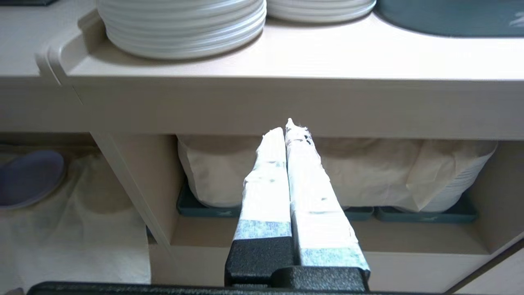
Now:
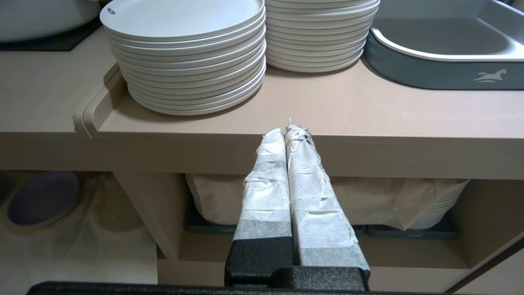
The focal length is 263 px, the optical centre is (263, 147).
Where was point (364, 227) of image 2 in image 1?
[373, 209]
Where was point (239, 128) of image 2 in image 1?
[235, 71]
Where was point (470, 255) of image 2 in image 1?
[489, 240]
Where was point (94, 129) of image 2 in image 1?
[62, 72]
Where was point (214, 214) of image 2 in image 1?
[209, 195]
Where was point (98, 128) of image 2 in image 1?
[67, 72]
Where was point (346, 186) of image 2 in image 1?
[354, 160]
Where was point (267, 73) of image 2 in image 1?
[268, 22]
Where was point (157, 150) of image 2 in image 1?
[139, 101]
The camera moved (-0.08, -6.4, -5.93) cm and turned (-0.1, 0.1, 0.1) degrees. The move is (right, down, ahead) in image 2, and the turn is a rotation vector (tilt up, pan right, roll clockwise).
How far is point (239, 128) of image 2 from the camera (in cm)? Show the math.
Match in image 1: (235, 71)
Lens distortion: small
With the camera's turn undone = (235, 71) rotated by (0.1, -0.1, -0.1) degrees = (234, 71)
Parallax in y = 71 - 128 = -57 px
Pixels from centre = 71 - 147 = -76 px
Depth = (focal length * move down - pixels from centre * move ahead) / parallax = (263 * (-6.4) - (-76) * (-5.93)) / (-57) = (-1683.2 - 450.68) / (-57) = -2133.88 / (-57) = 37.4 cm
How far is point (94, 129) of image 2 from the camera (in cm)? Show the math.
Match in image 1: (62, 72)
Lens distortion: small
With the camera's turn undone = (62, 72) rotated by (0.1, -0.1, -0.1) degrees = (61, 72)
Parallax in y = 72 - 129 = -57 px
Pixels from centre = 72 - 147 = -75 px
Depth = (focal length * move down - pixels from centre * move ahead) / parallax = (263 * (-6.4) - (-75) * (-5.93)) / (-57) = (-1683.2 - 444.75) / (-57) = -2127.95 / (-57) = 37.3 cm
